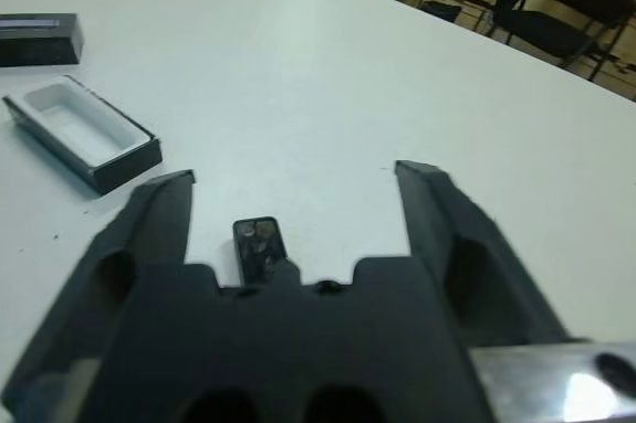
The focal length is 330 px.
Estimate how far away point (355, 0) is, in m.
0.531
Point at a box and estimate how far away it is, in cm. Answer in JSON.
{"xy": [94, 138], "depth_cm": 23.6}
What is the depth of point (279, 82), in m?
0.331
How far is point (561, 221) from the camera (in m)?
0.256
